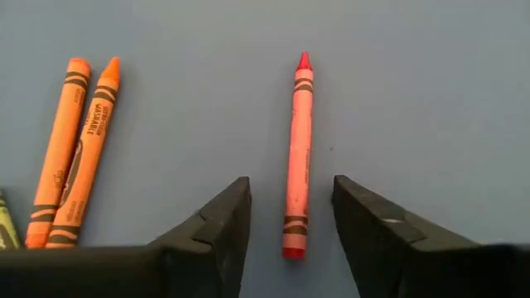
- If a plate must go to the left of both the red crayon seen at (295, 223) and the orange crayon seen at (63, 236) in the image, which one must it go beside, the orange crayon seen at (63, 236) or the red crayon seen at (295, 223)?
- the orange crayon
- Would choosing the red crayon seen at (295, 223) be an error if the request was for whichever of the red crayon seen at (295, 223) and the orange crayon seen at (63, 236) is further left in the image?
- yes
